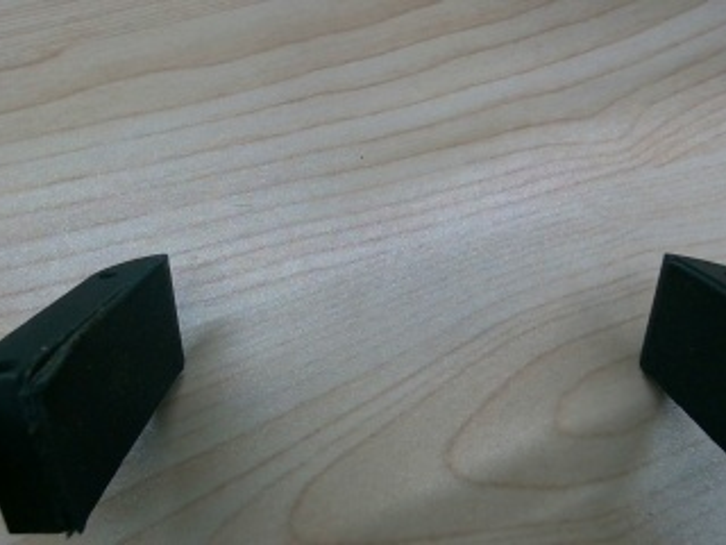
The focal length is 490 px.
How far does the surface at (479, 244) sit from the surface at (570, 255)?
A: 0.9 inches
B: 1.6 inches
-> A
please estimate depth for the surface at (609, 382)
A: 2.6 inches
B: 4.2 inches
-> B
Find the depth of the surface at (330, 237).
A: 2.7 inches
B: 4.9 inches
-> B
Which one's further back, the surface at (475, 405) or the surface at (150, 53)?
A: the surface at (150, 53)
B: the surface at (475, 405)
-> A
